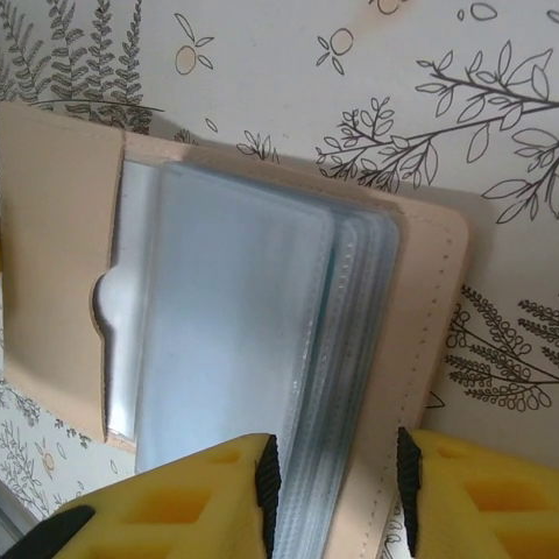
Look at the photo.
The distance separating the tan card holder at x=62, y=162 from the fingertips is 12.1 cm.
